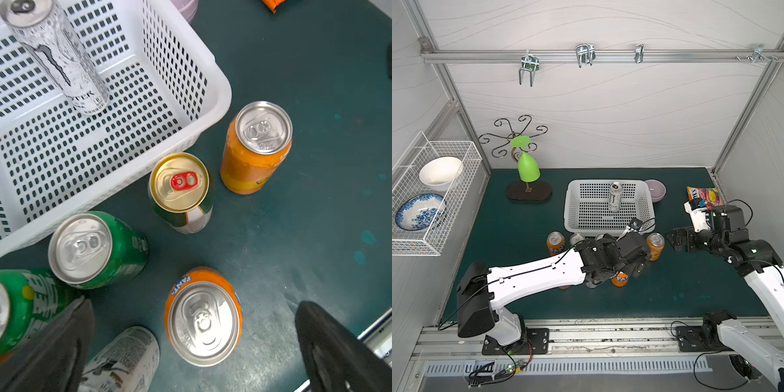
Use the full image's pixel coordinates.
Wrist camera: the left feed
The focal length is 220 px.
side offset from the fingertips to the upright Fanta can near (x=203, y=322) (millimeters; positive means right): 6
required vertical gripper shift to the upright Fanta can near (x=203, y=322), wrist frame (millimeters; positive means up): -68
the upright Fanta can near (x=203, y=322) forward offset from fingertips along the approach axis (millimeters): 42
